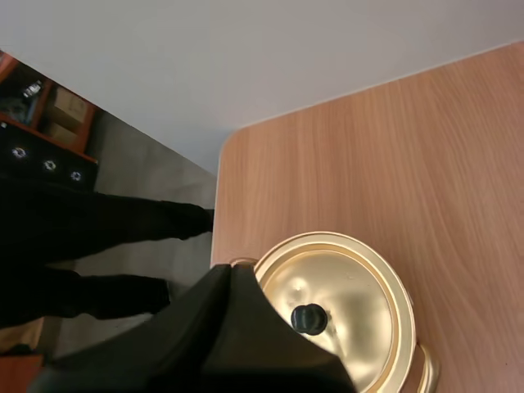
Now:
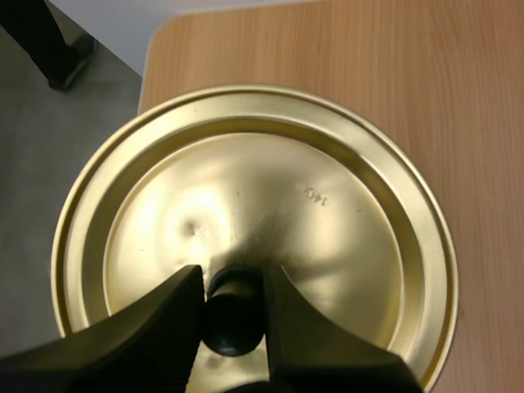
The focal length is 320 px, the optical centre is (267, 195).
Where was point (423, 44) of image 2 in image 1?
[430, 111]
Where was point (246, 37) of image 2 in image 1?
[289, 134]
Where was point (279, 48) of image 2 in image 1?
[315, 138]
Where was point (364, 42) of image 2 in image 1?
[381, 120]
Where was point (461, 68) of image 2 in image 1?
[467, 123]
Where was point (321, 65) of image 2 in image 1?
[349, 143]
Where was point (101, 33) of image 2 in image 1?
[187, 152]
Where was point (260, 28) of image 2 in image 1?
[299, 126]
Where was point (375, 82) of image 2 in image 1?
[396, 148]
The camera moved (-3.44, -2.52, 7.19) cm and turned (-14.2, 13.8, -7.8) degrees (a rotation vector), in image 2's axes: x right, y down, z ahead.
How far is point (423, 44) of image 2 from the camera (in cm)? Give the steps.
Match in image 1: (430, 111)
Lens distortion: small
Corrected for the turn = (430, 111) rotated by (14.2, -13.8, 7.8) degrees = (367, 50)
Parallax in x = 367 - 423 = -56 px
Pixels from centre = 367 - 267 = 100 px
Depth = (focal length * move right - pixels from centre * move ahead) / parallax = (320 * (-3.44) - 100 * 7.19) / (-56) = (-1100.8 - 719) / (-56) = -1819.8 / (-56) = 32.5 cm
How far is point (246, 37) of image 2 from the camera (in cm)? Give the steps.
Match in image 1: (289, 134)
Lens distortion: small
Corrected for the turn = (289, 134) rotated by (14.2, -13.8, 7.8) degrees = (225, 43)
Parallax in x = 225 - 246 = -21 px
Pixels from centre = 225 - 267 = -42 px
Depth = (focal length * move right - pixels from centre * move ahead) / parallax = (320 * (-3.44) - (-42) * 7.19) / (-21) = (-1100.8 - (-301.98)) / (-21) = -798.82 / (-21) = 38.0 cm
